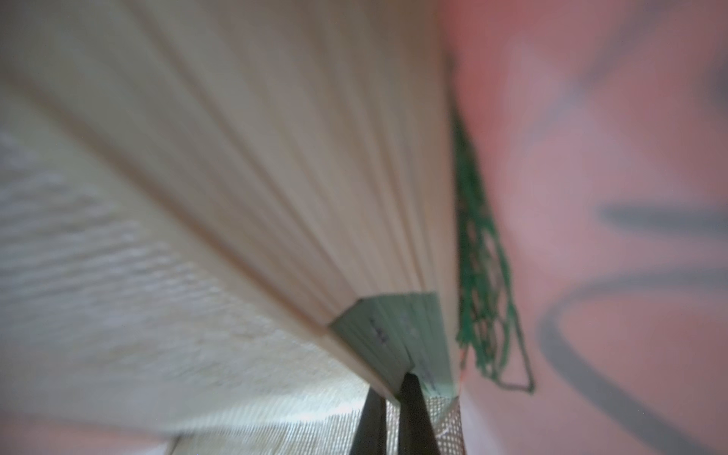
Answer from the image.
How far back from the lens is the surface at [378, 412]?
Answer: From the lens, the surface at [378, 412] is about 70 mm away.
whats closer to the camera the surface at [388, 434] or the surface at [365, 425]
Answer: Weighing the surface at [388, 434] against the surface at [365, 425] for camera distance, the nearer is the surface at [365, 425].
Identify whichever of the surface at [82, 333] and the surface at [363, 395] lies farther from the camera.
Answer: Depth comparison of the surface at [82, 333] and the surface at [363, 395]: the farther is the surface at [363, 395].
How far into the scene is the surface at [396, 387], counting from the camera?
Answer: The camera is separated from the surface at [396, 387] by 71 mm.
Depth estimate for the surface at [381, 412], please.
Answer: The camera sees the surface at [381, 412] at a depth of 70 mm.
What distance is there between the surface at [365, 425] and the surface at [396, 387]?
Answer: The distance separating the surface at [365, 425] and the surface at [396, 387] is roughly 12 mm.
